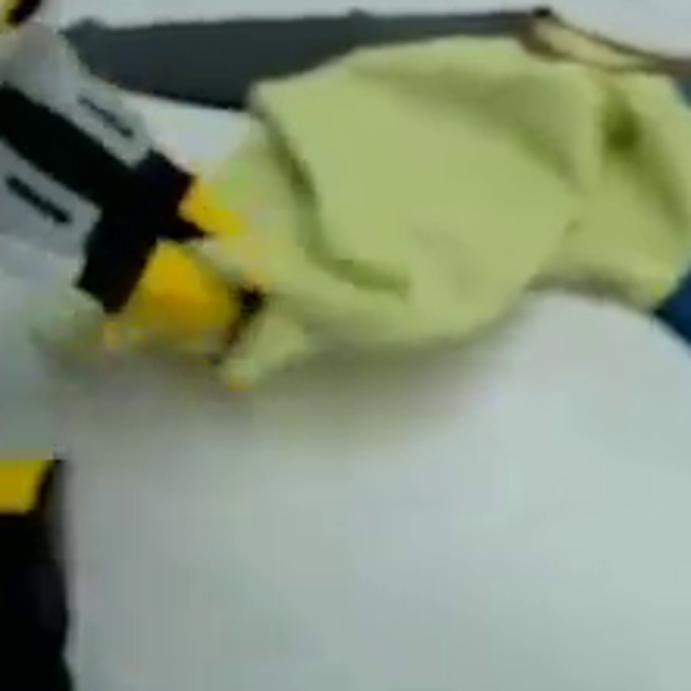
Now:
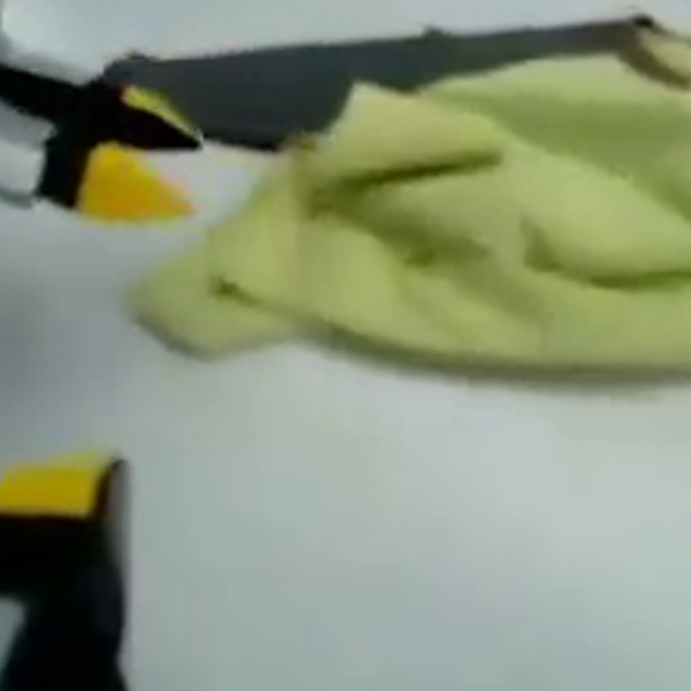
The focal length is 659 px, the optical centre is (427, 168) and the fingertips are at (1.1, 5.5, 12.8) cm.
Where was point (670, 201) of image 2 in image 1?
[542, 157]
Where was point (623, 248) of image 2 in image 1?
[495, 189]
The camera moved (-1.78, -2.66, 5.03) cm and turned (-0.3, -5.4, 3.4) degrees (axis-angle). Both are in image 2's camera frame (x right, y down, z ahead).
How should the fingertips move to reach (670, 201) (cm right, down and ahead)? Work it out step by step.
In image 1: (542, 157)
Lens distortion: too large to triangulate
Depth ≈ 26.5 cm
Right of the camera ≈ 10.3 cm
Down from the camera ≈ 1.4 cm
From the fingertips = (right, down, depth) - fingertips = (10.3, 1.4, 26.5) - (1.1, 5.5, 12.8) = (9.2, -4.1, 13.7) cm
Would closing now pinch that exact spot? no
